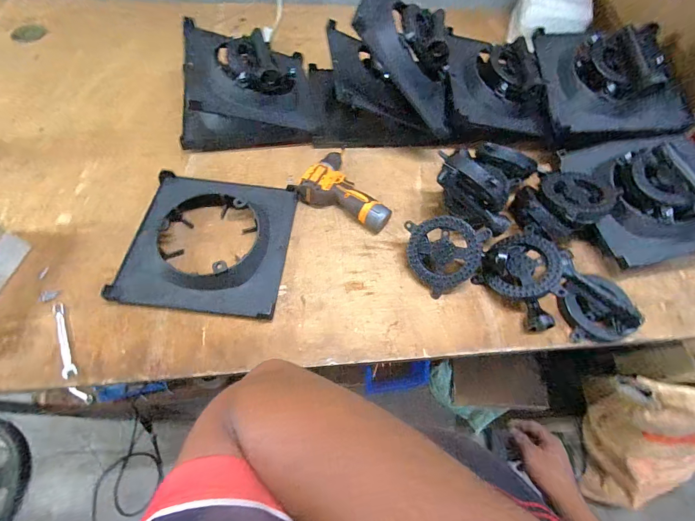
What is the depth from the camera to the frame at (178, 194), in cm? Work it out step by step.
Edges: (102, 289), (272, 316)
True size across the view ≈ 33.8 cm
Apparent size = √((272 - 102)² + (316 - 289)²) = 172 px
Focal length ≈ 330 px
Distance from the camera = focal length · true size / apparent size = 330 · 33.8 / 172 = 64.8 cm
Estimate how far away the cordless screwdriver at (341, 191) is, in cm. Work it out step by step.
Edges: (313, 164), (376, 234)
True size across the view ≈ 20.8 cm
Apparent size = √((376 - 313)² + (234 - 164)²) = 94 px
Distance from the camera = focal length · true size / apparent size = 330 · 20.8 / 94 = 73.0 cm
